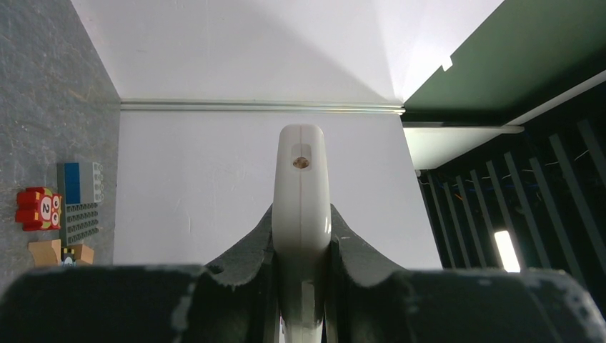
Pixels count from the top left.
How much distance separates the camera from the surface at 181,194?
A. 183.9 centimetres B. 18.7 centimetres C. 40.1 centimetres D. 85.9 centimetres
D
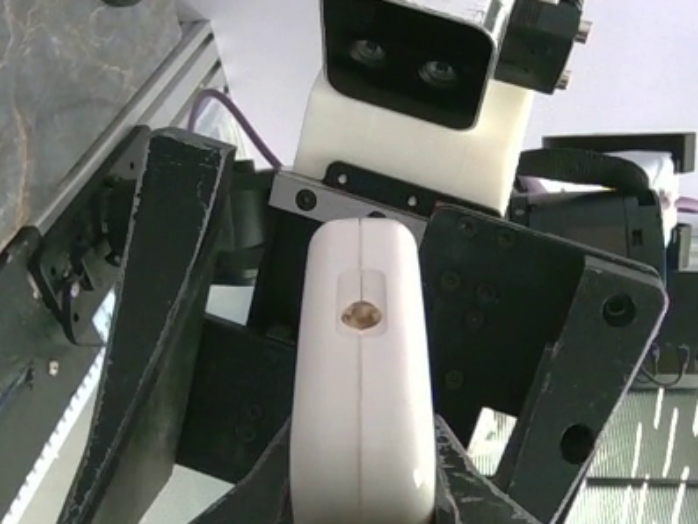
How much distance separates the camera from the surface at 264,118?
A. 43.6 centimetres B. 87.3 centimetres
B
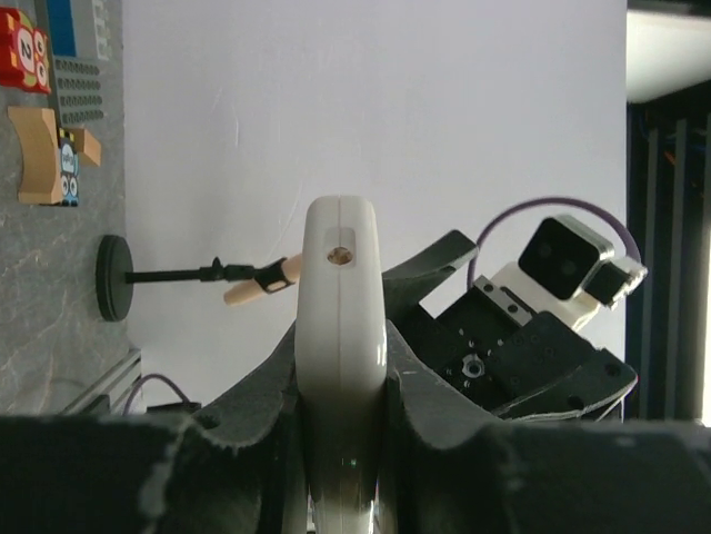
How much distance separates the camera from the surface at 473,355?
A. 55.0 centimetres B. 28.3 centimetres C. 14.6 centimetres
B
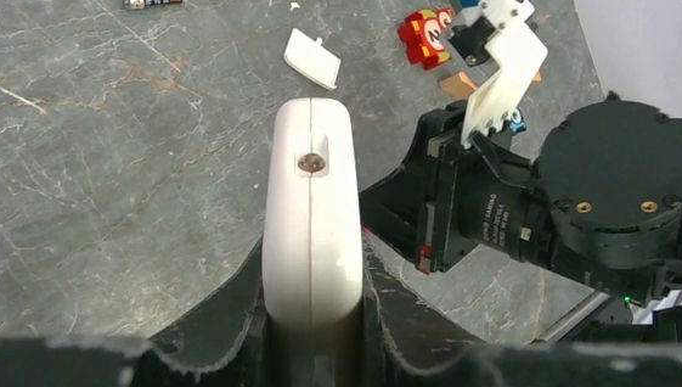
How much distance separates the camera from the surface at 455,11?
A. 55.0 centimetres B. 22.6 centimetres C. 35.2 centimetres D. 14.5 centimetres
A
